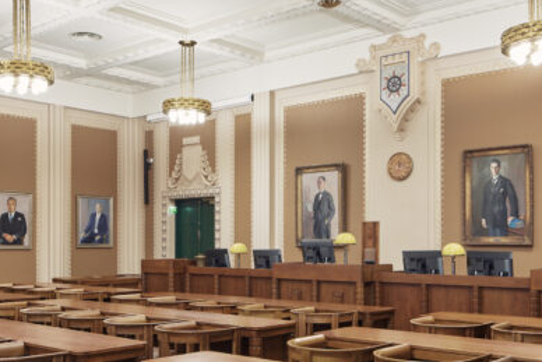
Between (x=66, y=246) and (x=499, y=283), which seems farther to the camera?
(x=66, y=246)

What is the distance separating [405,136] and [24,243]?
6.48 m

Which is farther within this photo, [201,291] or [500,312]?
[201,291]

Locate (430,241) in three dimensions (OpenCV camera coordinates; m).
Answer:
(2.13, 0.81, 8.80)

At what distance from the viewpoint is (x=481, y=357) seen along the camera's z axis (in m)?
3.29

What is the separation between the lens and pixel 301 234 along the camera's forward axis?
1013 cm

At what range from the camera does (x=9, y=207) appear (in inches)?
426

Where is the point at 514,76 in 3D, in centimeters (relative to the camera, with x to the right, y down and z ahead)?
(299, -128, 827)

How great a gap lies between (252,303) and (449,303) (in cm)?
198

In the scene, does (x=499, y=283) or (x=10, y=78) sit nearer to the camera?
(x=499, y=283)

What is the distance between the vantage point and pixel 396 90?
9138 mm

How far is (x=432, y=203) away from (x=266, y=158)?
2.99 meters

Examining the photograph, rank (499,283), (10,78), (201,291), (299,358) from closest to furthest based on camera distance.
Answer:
(299,358) < (499,283) < (10,78) < (201,291)

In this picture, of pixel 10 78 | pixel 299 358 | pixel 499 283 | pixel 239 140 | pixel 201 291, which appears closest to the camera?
pixel 299 358

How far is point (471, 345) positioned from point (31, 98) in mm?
9470

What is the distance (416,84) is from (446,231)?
6.55 feet

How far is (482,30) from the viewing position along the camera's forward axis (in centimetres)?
847

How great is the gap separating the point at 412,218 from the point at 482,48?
7.73ft

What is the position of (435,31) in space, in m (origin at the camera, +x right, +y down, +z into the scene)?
(2.16, -1.96, 8.89)

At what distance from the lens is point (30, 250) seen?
11.0 meters

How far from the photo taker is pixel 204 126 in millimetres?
11762

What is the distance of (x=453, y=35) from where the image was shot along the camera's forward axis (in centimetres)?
872

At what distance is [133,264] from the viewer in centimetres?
1242
